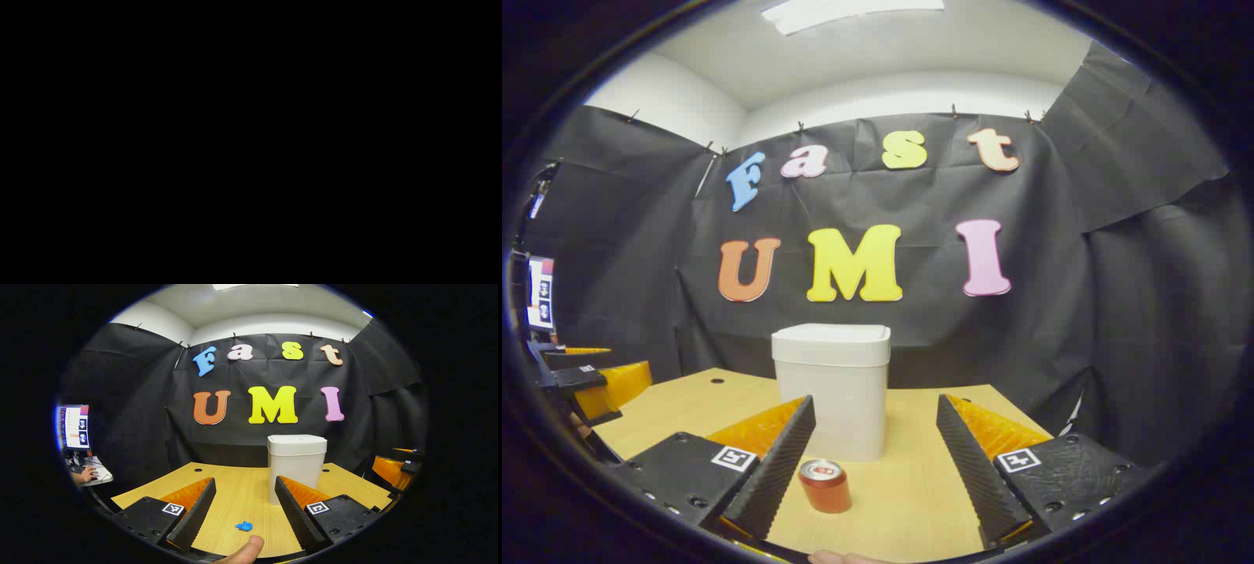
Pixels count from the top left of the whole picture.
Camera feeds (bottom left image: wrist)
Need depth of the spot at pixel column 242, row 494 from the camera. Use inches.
about 20.4 in
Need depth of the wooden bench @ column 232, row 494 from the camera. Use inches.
about 20.8 in
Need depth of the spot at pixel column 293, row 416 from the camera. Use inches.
about 36.8 in
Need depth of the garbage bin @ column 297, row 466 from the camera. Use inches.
about 14.3 in
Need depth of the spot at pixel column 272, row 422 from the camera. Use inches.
about 37.5 in
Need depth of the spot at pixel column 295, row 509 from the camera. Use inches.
about 2.9 in
